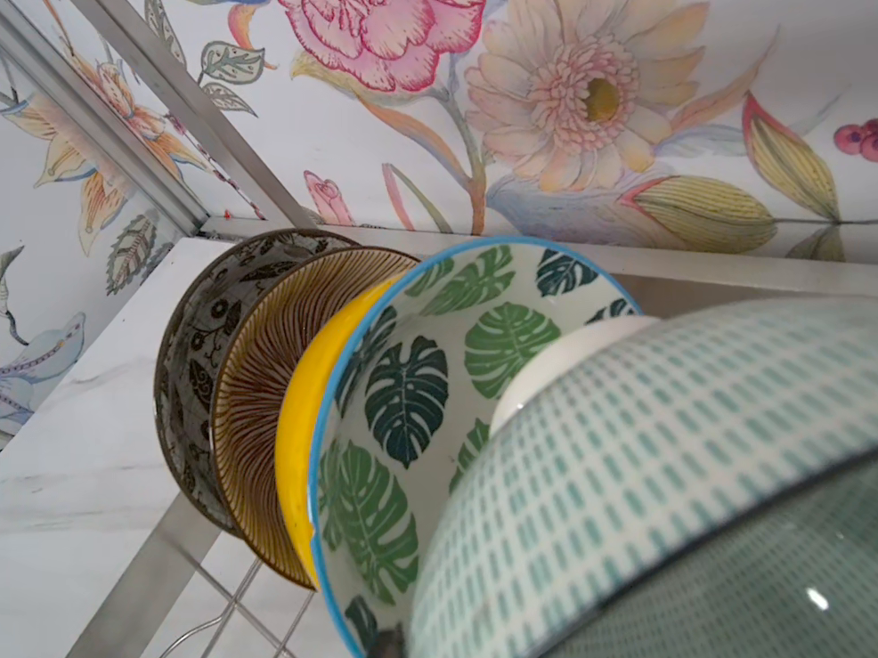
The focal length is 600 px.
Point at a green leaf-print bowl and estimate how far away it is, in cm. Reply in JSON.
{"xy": [434, 356], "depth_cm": 19.4}
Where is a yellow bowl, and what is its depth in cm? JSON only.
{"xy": [297, 419], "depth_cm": 15.9}
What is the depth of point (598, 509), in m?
0.061
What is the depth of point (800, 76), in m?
0.224
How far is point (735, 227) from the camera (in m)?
0.288
